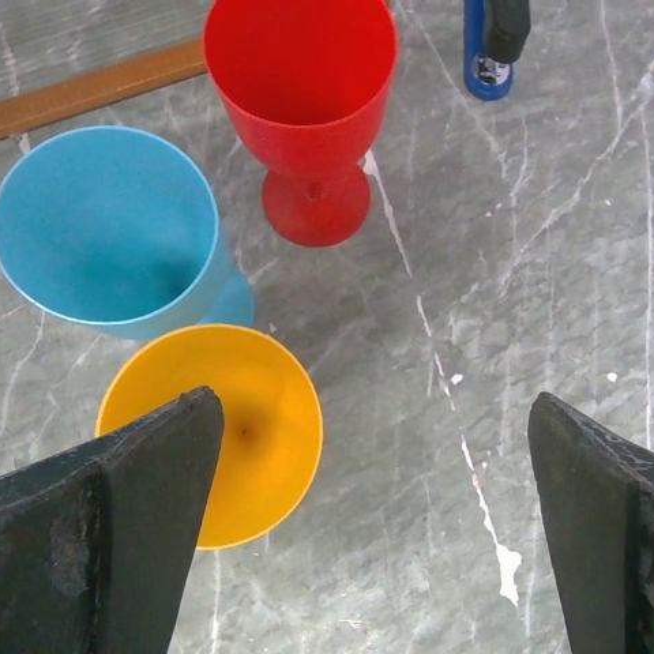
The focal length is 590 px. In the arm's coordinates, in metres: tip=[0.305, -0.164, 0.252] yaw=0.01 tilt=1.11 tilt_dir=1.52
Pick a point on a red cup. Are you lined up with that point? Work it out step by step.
Red cup: pixel (300, 55)
Where the gripper would land, going straight down: (339, 435)
Error right in the image ≈ -0.031 m
Error up in the image ≈ 0.189 m
Image right, in the arm's axes = (cos(yaw), sin(yaw)) = (cos(0.01), sin(0.01)) = (1.000, 0.010)
Image up, in the arm's axes = (-sin(yaw), cos(yaw)) = (-0.010, 1.000)
Move = error right * image right + error up * image up = -0.031 * (1.000, 0.010) + 0.189 * (-0.010, 1.000) = (-0.033, 0.189) m
New position = tip + move = (0.305, -0.164) + (-0.033, 0.189) = (0.272, 0.025) m
Length of the move = sqrt((-0.033)^2 + 0.189^2) = 0.192 m
Lined up (within 0.02 m)? 0.192 >= 0.02, so no
